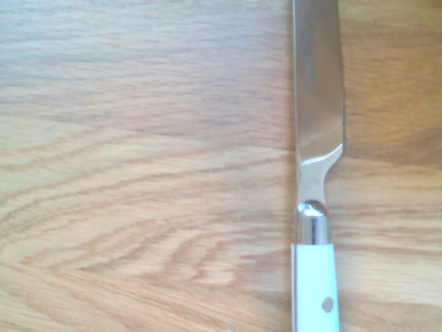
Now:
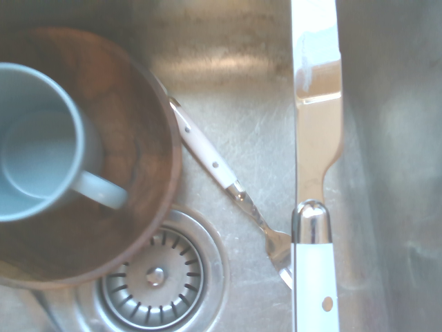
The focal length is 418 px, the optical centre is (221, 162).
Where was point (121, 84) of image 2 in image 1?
out of view
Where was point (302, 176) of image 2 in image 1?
moved
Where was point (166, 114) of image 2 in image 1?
out of view
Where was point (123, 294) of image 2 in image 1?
out of view
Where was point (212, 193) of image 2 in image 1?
out of view
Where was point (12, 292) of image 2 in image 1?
out of view
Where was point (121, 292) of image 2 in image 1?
out of view
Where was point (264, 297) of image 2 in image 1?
out of view
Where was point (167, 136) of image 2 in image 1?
out of view
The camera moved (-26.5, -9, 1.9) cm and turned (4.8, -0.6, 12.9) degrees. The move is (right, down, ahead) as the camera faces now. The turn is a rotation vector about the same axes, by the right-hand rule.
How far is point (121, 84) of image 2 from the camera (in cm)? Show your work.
In image 1: out of view, so can't triangulate
Depth by eye ≈ 31.4 cm
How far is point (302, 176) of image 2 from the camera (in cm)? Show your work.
In image 1: it moved, so can't triangulate
Depth by eye ≈ 14.1 cm
